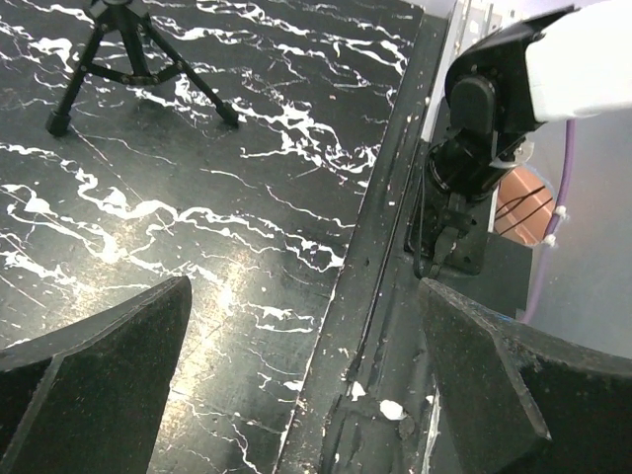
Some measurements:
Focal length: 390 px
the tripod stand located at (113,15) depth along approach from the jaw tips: 242 mm
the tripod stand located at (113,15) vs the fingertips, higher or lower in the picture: higher
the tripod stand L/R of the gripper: left
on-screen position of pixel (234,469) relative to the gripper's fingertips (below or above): below
